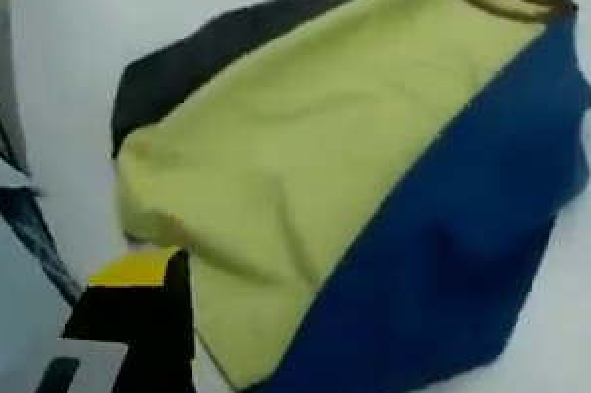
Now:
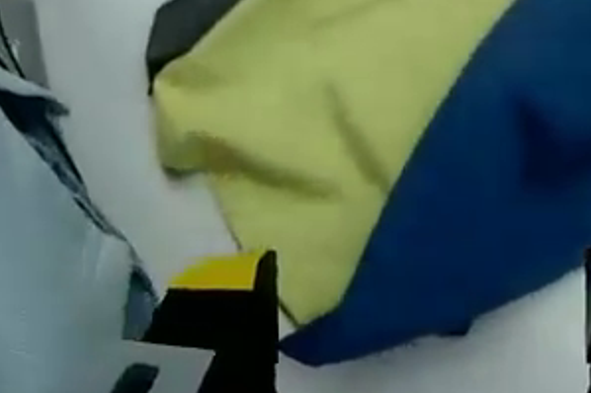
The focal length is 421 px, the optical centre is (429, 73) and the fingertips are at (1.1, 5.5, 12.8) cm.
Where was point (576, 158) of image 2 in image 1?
[483, 278]
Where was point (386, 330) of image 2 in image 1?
out of view
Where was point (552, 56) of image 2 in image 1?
[478, 178]
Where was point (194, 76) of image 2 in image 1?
[157, 151]
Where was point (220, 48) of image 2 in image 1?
[182, 128]
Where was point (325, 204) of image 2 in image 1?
[263, 292]
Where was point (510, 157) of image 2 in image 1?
[424, 274]
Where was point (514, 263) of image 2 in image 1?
[417, 364]
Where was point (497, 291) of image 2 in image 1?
[402, 381]
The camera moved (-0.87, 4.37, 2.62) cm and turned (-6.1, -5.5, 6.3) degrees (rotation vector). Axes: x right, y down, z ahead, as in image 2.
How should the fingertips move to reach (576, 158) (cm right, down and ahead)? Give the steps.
Match in image 1: (483, 278)
Lens distortion: too large to triangulate
Depth by eye ≈ 18.4 cm
Right of the camera ≈ 6.8 cm
Down from the camera ≈ 4.0 cm
Offset = (right, down, depth) - fingertips = (6.8, 4.0, 18.4) - (1.1, 5.5, 12.8) = (5.7, -1.5, 5.6) cm
Is that point where the fingertips would close? no
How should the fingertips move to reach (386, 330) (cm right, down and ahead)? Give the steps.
Match in image 1: out of view, so can't triangulate
Depth by eye ≈ 12.3 cm
Right of the camera ≈ -1.5 cm
Down from the camera ≈ 8.7 cm
Offset = (right, down, depth) - fingertips = (-1.5, 8.7, 12.3) - (1.1, 5.5, 12.8) = (-2.6, 3.2, -0.5) cm
Is that point where the fingertips would close? no
